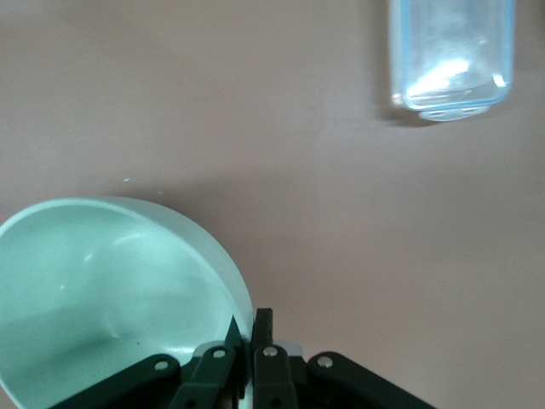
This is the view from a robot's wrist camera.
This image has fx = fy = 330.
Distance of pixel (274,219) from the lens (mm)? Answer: 530
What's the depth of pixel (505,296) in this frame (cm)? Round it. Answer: 53
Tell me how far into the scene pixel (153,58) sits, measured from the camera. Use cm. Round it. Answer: 49
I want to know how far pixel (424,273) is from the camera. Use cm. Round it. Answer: 53
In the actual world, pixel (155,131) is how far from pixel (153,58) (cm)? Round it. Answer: 11
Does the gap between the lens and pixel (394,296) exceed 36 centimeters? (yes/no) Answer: yes
